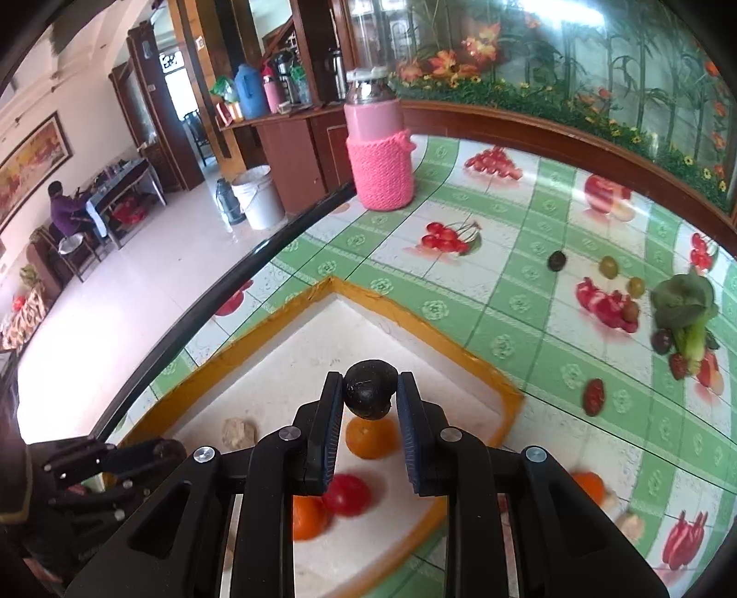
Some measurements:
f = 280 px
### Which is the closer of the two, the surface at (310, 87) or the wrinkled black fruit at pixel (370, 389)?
The wrinkled black fruit at pixel (370, 389) sits closer.

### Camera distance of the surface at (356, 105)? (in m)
Estimated at 0.256 m.

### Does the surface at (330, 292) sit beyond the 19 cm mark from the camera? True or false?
True

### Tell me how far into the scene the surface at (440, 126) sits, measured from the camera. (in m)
Approximately 0.938 m.

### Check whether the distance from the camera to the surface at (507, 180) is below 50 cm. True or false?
True

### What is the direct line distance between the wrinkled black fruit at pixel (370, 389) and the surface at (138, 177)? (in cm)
~366.1 cm

